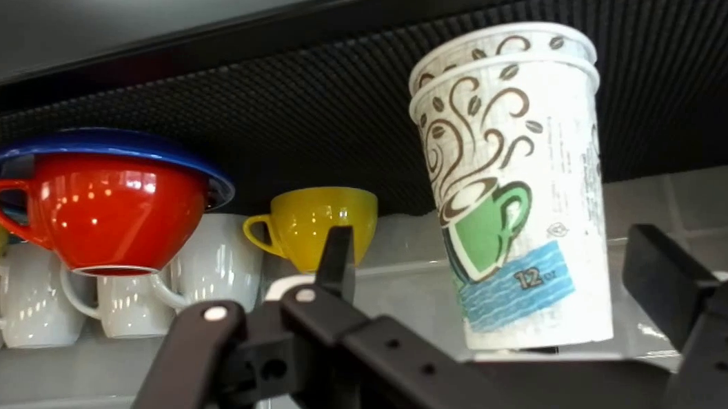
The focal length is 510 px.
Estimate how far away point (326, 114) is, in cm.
27.2
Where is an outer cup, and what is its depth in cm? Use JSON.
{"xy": [565, 193], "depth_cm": 19.7}
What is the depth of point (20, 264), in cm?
50.0
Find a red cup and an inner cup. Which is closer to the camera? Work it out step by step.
Red cup: pixel (118, 214), depth ≈ 26.8 cm
Inner cup: pixel (498, 49), depth ≈ 20.3 cm
Depths: 20.3 < 26.8
Closer: inner cup
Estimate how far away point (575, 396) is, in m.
0.086
